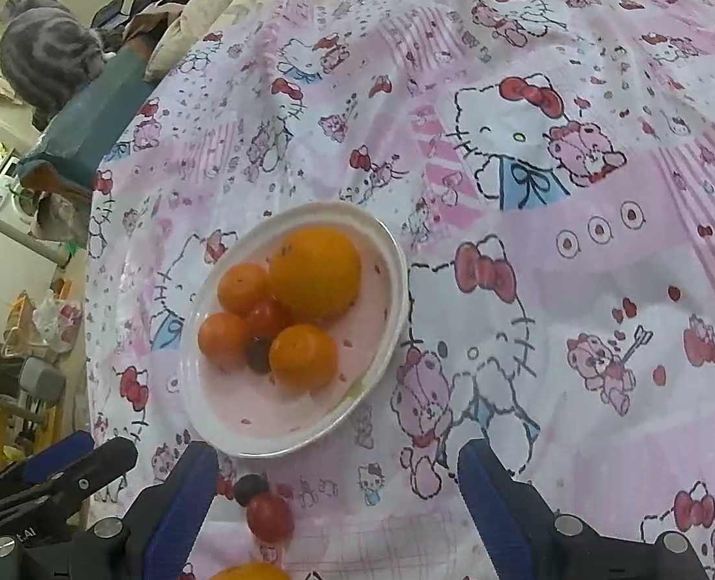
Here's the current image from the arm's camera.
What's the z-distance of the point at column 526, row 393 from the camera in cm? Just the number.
19.3
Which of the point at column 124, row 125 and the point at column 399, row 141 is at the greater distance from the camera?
point at column 124, row 125
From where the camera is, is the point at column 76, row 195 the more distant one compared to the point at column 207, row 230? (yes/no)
yes
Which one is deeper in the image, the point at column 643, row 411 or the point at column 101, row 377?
point at column 101, row 377
